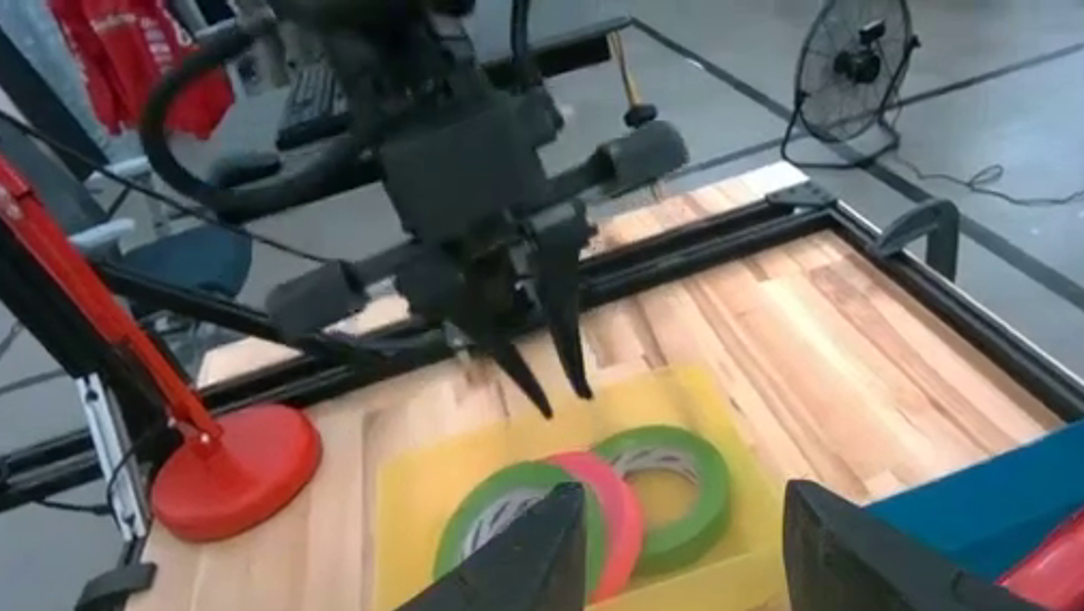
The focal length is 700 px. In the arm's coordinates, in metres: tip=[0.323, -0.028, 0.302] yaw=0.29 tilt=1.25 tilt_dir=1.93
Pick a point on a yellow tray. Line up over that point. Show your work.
Yellow tray: pixel (676, 603)
Spot straight below the gripper: below the image
Gap right in the image ≈ -0.036 m
Gap up in the image ≈ 0.168 m
Image right, in the arm's axes = (cos(yaw), sin(yaw)) = (cos(0.29), sin(0.29)) = (0.958, 0.286)
Image up, in the arm's axes = (-sin(yaw), cos(yaw)) = (-0.286, 0.958)
Move = gap right * image right + gap up * image up = -0.036 * (0.958, 0.286) + 0.168 * (-0.286, 0.958) = (-0.083, 0.151) m
Target = tip + move = (0.323, -0.028) + (-0.083, 0.151) = (0.240, 0.123) m
Length of the move = sqrt((-0.083)^2 + 0.151^2) = 0.172 m
Already lined up (within 0.02 m)? 0.172 >= 0.02, so no
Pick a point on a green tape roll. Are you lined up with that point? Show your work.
Green tape roll: pixel (657, 448)
Spot straight below the gripper: below the image
Gap right in the image ≈ -0.046 m
Gap up in the image ≈ 0.315 m
Image right, in the arm's axes = (cos(yaw), sin(yaw)) = (cos(0.29), sin(0.29)) = (0.958, 0.286)
Image up, in the arm's axes = (-sin(yaw), cos(yaw)) = (-0.286, 0.958)
Move = gap right * image right + gap up * image up = -0.046 * (0.958, 0.286) + 0.315 * (-0.286, 0.958) = (-0.134, 0.289) m
Target = tip + move = (0.323, -0.028) + (-0.134, 0.289) = (0.189, 0.261) m
Length of the move = sqrt((-0.134)^2 + 0.289^2) = 0.319 m
Lined up (within 0.02 m)? 0.319 >= 0.02, so no
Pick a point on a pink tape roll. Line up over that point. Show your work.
Pink tape roll: pixel (609, 482)
Spot straight below the gripper: below the image
Gap right in the image ≈ -0.075 m
Gap up in the image ≈ 0.258 m
Image right, in the arm's axes = (cos(yaw), sin(yaw)) = (cos(0.29), sin(0.29)) = (0.958, 0.286)
Image up, in the arm's axes = (-sin(yaw), cos(yaw)) = (-0.286, 0.958)
Move = gap right * image right + gap up * image up = -0.075 * (0.958, 0.286) + 0.258 * (-0.286, 0.958) = (-0.146, 0.226) m
Target = tip + move = (0.323, -0.028) + (-0.146, 0.226) = (0.177, 0.198) m
Length of the move = sqrt((-0.146)^2 + 0.226^2) = 0.269 m
Already lined up (within 0.02 m)? 0.269 >= 0.02, so no
